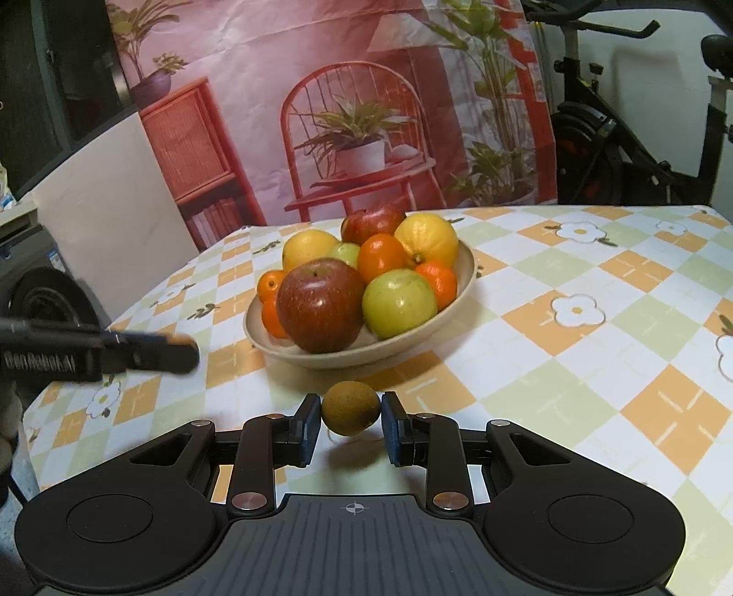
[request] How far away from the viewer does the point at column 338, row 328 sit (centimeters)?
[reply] About 21.6 centimeters from the camera.
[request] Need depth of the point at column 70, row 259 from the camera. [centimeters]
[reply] Roughly 101.3 centimeters.
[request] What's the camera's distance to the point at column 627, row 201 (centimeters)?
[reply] Roughly 83.8 centimeters.
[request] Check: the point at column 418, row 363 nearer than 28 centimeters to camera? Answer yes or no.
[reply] yes
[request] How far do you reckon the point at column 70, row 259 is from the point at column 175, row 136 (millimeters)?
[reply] About 770 millimeters.
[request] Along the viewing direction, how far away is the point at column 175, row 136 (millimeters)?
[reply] Somewhere near 712 millimeters.
